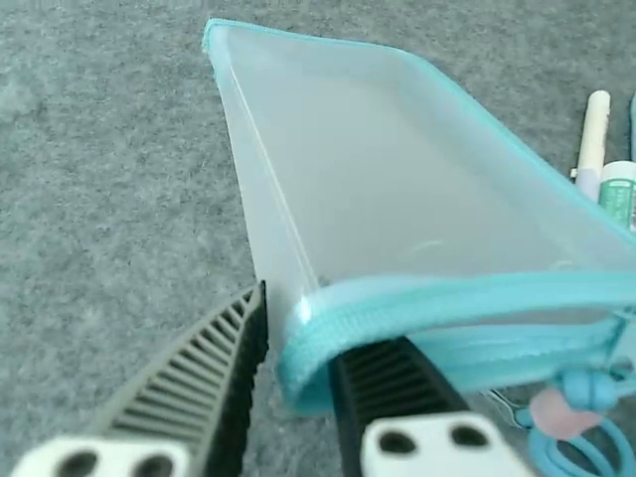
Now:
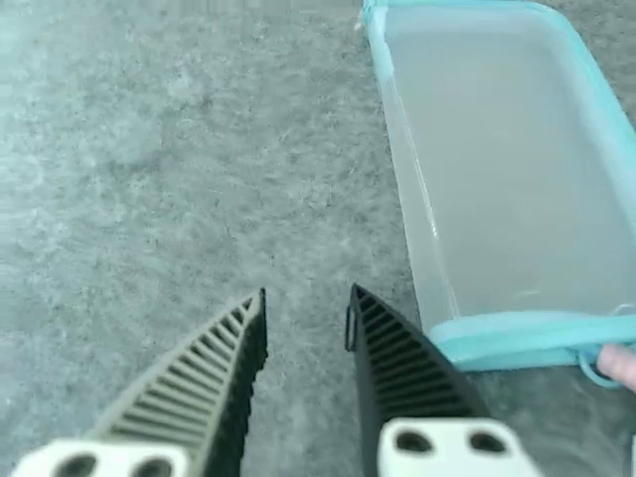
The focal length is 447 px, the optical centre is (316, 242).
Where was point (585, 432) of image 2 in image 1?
hidden
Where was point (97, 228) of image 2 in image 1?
out of view
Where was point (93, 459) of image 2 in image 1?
on the gripper
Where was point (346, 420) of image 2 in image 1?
hidden
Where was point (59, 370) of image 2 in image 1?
out of view
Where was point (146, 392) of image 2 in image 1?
on the gripper
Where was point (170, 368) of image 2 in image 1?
on the gripper
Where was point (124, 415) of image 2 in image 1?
on the gripper
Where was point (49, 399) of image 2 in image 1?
out of view
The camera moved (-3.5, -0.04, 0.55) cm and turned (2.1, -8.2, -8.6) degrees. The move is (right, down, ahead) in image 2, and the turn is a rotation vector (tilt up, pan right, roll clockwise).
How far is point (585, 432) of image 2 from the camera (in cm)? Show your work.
Same point in image 1: hidden, so can't triangulate
Depth by eye ≈ 17.1 cm
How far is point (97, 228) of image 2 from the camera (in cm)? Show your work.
Same point in image 1: out of view, so can't triangulate
Depth by eye ≈ 20.9 cm
